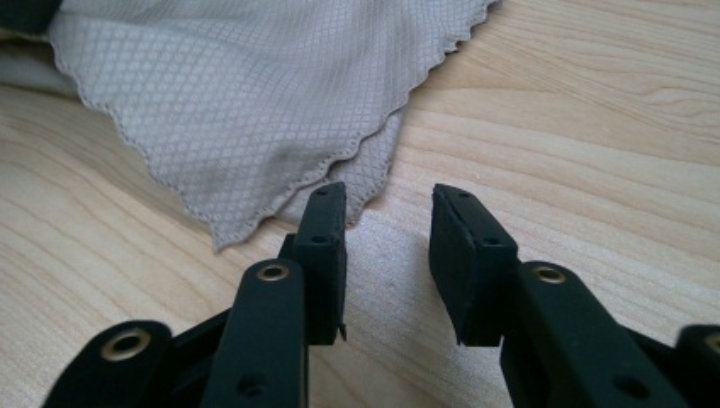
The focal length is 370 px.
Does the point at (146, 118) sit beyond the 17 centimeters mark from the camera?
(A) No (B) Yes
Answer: A
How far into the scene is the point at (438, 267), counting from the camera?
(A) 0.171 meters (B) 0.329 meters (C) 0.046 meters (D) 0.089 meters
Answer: D
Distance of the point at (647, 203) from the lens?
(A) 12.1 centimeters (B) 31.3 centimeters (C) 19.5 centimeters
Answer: A
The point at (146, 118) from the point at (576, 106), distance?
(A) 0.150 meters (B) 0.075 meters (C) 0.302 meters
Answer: A
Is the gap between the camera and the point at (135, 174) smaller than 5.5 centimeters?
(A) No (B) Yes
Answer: A
